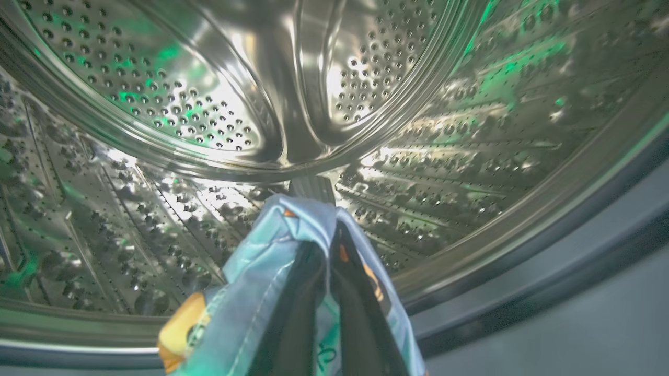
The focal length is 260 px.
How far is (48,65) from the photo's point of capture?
0.219 meters

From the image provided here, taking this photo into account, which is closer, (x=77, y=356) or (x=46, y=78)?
(x=77, y=356)

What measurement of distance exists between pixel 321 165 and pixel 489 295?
271 mm

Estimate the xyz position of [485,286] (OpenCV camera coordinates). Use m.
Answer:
(0.074, 0.050, 0.122)

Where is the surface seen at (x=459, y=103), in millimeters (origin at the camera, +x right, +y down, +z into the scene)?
(134, -82, 267)

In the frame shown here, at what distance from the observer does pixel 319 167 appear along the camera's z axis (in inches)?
14.33

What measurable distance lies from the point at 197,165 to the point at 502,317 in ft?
1.092

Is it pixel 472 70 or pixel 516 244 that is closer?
pixel 516 244

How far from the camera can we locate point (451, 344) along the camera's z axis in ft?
0.397

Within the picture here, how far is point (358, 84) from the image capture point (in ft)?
1.041

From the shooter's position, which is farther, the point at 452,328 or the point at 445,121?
the point at 445,121

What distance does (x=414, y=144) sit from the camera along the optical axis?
0.980 ft

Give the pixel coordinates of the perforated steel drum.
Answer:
[209, 105]

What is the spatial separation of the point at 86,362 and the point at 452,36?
1.270ft

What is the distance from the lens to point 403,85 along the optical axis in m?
0.314

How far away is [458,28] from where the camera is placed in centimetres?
25.8

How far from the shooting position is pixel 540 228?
11.6cm

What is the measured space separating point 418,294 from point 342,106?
0.244 meters
